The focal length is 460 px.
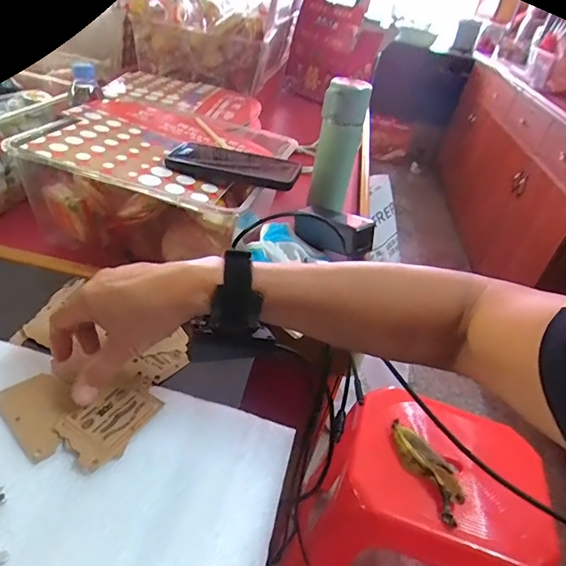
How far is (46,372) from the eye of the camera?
396 millimetres

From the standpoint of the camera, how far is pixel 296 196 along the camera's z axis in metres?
0.912

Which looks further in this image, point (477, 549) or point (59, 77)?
point (59, 77)

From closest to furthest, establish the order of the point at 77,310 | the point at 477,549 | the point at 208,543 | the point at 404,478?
the point at 208,543 < the point at 77,310 < the point at 477,549 < the point at 404,478

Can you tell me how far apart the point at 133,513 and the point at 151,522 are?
14mm

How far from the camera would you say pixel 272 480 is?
1.167 ft

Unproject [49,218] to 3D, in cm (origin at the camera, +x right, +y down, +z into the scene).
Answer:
(-30.7, -8.5, 59.9)

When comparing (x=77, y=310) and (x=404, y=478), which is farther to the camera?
(x=404, y=478)

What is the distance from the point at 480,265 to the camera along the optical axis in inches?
97.87

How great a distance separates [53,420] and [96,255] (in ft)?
0.921

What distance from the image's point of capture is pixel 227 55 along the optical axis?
1.071 m

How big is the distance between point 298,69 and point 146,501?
1.751m

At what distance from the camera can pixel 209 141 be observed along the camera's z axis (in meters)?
0.696

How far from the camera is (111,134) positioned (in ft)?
2.034

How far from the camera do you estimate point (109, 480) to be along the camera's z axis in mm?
327

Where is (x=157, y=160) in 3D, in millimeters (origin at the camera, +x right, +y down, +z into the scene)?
(-161, -157, 585)

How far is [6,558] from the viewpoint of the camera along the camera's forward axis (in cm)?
27.6

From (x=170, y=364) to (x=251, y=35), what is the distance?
0.847 metres

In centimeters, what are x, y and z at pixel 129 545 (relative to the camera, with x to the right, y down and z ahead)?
(-10.0, 17.1, 29.7)

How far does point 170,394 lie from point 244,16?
91.4 cm

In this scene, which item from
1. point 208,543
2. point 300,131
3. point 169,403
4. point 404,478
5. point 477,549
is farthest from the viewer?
point 300,131

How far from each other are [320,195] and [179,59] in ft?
1.737

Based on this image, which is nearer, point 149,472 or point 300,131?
point 149,472
